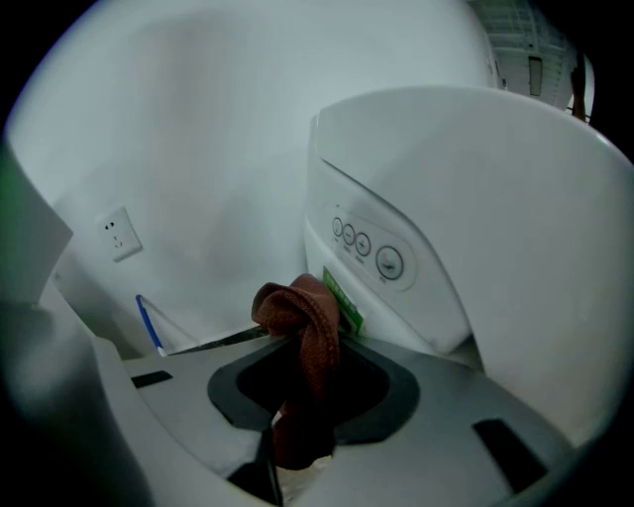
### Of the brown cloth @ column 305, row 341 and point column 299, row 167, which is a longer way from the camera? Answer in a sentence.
Between the brown cloth @ column 305, row 341 and point column 299, row 167, the greater distance from the camera belongs to point column 299, row 167.

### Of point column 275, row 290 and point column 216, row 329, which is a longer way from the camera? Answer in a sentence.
Between point column 275, row 290 and point column 216, row 329, the greater distance from the camera belongs to point column 216, row 329.

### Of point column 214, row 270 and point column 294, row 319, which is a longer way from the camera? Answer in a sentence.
Between point column 214, row 270 and point column 294, row 319, the greater distance from the camera belongs to point column 214, row 270.

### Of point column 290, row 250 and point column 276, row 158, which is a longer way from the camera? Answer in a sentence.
Between point column 290, row 250 and point column 276, row 158, the greater distance from the camera belongs to point column 290, row 250.

